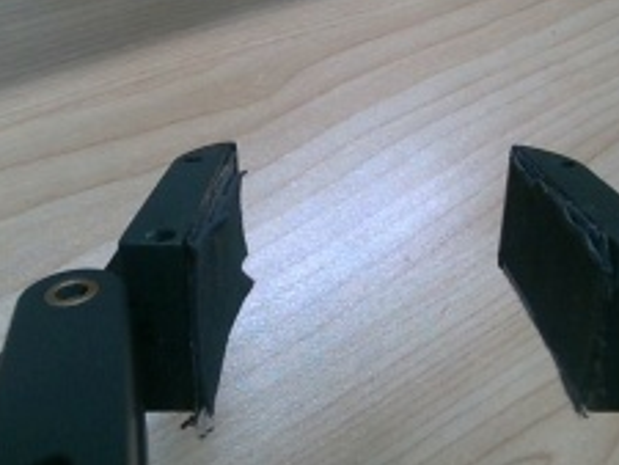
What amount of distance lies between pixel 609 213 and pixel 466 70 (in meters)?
0.13

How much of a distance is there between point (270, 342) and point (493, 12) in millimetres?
156

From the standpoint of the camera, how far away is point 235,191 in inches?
4.05

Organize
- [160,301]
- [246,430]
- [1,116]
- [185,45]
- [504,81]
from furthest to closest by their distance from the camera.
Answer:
1. [504,81]
2. [185,45]
3. [1,116]
4. [246,430]
5. [160,301]

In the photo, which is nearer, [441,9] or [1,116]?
[1,116]

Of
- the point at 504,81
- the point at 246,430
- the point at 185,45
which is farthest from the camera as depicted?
the point at 504,81

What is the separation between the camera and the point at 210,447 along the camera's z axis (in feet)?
0.42

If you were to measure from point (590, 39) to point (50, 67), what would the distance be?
0.19 meters

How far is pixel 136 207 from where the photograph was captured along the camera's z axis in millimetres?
151

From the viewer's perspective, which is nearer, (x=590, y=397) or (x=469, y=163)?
(x=590, y=397)

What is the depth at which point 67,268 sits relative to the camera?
0.14m

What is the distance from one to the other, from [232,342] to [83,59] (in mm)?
93

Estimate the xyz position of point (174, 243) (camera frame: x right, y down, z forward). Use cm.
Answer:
(-1.7, 0.1, 7.8)

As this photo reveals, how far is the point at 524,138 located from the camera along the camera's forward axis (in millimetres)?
191

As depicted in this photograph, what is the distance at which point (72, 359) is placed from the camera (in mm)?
65

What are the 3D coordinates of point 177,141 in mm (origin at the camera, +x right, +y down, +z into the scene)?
(-36, -25, 163)

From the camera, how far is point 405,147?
17.8cm

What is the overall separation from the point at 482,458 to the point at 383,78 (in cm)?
11.6

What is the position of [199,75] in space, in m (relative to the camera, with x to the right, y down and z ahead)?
(-0.032, -0.047, 0.175)

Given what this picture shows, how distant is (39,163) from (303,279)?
0.237 ft

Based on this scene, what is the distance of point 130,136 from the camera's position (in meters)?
0.16

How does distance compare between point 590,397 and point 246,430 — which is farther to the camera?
point 246,430

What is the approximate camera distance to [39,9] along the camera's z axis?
17.4 centimetres
